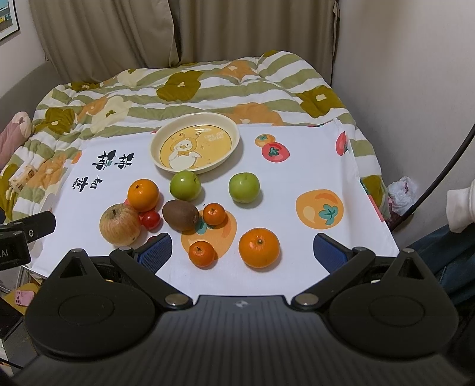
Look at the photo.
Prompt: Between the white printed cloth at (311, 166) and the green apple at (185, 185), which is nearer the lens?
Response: The green apple.

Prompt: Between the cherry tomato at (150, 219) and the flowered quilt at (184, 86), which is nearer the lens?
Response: The cherry tomato.

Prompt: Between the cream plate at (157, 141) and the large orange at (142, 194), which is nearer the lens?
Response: The large orange.

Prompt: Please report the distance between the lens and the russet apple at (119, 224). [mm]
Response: 300mm.

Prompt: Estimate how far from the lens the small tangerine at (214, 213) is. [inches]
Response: 13.6in.

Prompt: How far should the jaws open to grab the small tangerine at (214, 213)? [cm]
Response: 3.8cm.

